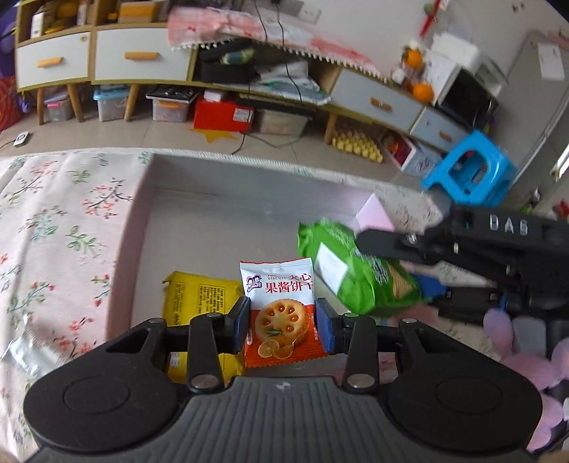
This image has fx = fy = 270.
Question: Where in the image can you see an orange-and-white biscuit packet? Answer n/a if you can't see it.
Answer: x=279, y=310

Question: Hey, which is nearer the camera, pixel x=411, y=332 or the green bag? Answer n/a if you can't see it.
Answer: Pixel x=411, y=332

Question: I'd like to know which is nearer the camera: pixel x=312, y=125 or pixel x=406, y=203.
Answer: Pixel x=406, y=203

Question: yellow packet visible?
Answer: Yes

